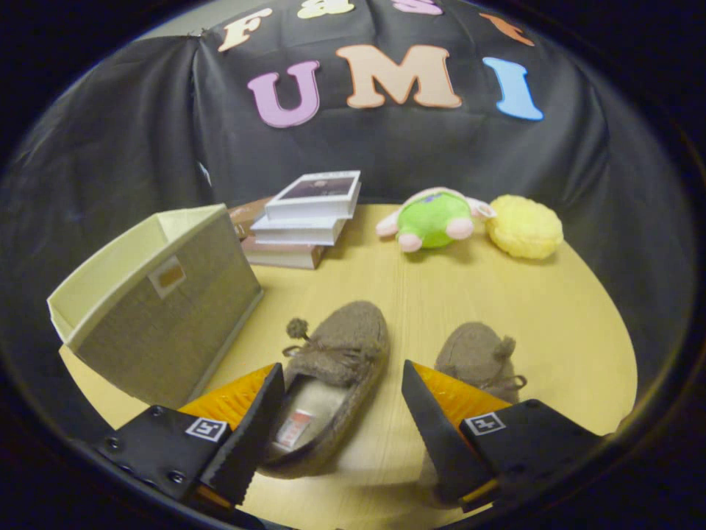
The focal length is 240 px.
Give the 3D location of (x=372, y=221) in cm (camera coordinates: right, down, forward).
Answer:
(4.7, -12.0, 56.6)

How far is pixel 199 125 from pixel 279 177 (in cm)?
50.3

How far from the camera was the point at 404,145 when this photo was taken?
670 millimetres

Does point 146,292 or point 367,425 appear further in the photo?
point 367,425

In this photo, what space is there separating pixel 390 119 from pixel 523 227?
21.64 inches

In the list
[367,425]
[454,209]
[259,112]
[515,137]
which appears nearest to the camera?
[367,425]

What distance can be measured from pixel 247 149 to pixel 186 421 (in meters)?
1.013

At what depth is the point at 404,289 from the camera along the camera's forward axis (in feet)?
1.146

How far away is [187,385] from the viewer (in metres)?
0.199

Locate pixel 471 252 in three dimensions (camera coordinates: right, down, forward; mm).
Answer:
(224, -28, 416)

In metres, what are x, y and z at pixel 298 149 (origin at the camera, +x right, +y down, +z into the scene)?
(-0.193, -0.479, 0.763)

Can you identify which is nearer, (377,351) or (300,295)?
(377,351)

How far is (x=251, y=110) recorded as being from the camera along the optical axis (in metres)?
0.673

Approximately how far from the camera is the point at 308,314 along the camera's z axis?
1.045 feet

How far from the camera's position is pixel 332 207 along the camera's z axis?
409mm

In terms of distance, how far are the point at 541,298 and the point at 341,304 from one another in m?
0.316

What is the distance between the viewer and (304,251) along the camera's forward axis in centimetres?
39.3

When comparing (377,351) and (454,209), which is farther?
(454,209)

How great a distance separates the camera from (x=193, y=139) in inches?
28.86

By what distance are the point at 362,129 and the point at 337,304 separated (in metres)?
0.661

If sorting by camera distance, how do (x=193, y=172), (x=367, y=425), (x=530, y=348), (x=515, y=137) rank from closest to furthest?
1. (x=367, y=425)
2. (x=530, y=348)
3. (x=515, y=137)
4. (x=193, y=172)

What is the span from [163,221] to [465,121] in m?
0.823

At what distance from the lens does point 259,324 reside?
30.7cm
